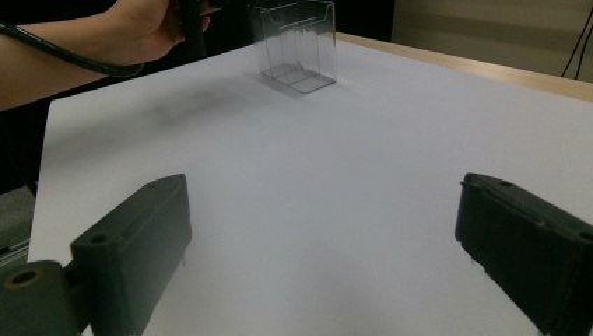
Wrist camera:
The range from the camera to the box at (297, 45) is 37.4 centimetres.
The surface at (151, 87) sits 51.3 centimetres from the camera.
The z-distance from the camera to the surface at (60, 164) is 34.4 centimetres.
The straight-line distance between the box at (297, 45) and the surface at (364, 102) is 10.9 centimetres.
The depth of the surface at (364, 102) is 36.4 centimetres.
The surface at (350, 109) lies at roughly 35.6 centimetres from the camera.
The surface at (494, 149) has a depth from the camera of 26.4 centimetres.
